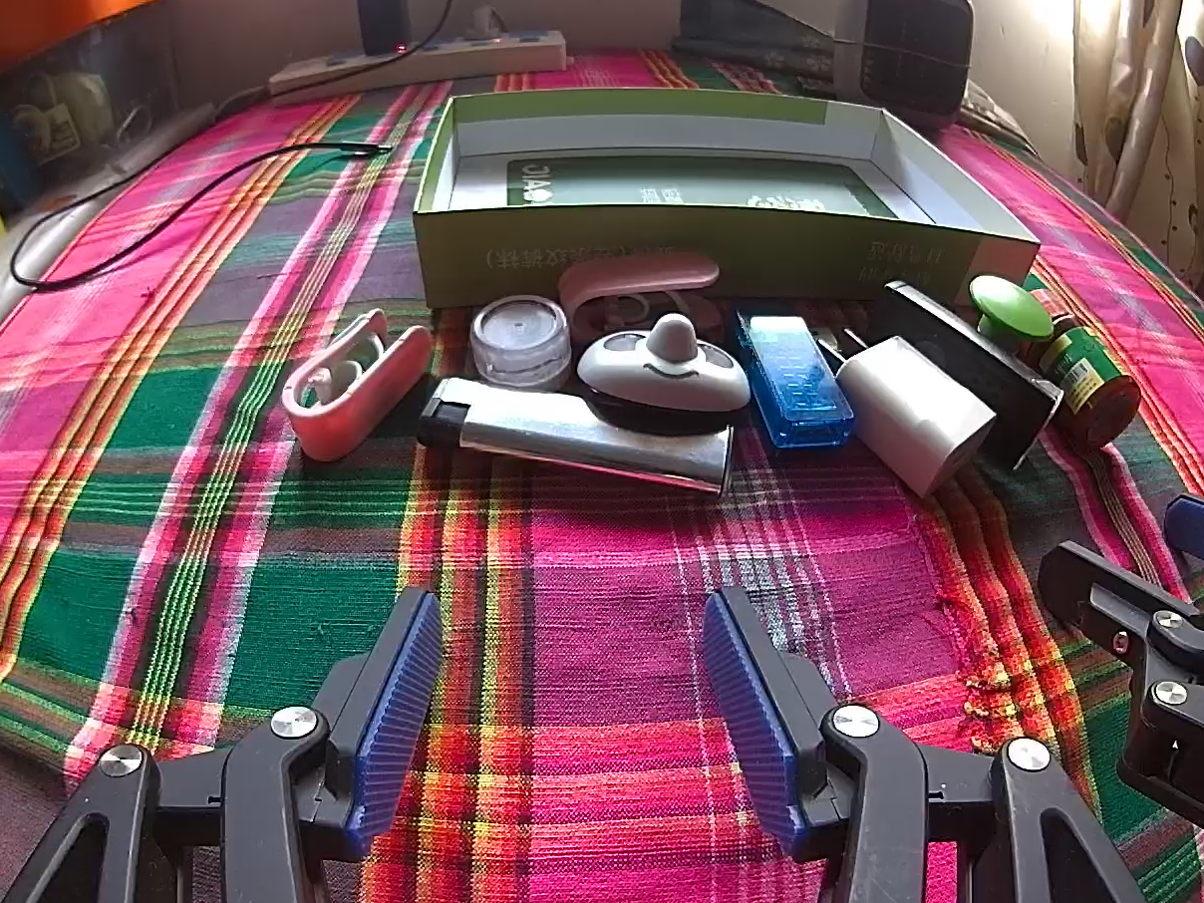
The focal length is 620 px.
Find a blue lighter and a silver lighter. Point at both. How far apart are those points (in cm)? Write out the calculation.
Blue lighter: at (795, 382), depth ~ 15.5 cm
Silver lighter: at (581, 437), depth ~ 14.8 cm
Offset in the image plane ~ 5.9 cm
Depth offset = 15.5 - 14.8 = 0.7 cm
Straight-line distance = sqrt(offset in the image plane**2 + depth offset**2) = sqrt(5.9**2 + 0.7**2) = 5.9 cm
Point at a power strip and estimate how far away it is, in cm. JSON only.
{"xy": [422, 58], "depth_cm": 42.3}
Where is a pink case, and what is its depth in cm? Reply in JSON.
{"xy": [357, 387], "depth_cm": 15.1}
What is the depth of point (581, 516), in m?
0.144
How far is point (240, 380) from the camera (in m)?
0.180
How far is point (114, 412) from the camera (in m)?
0.172
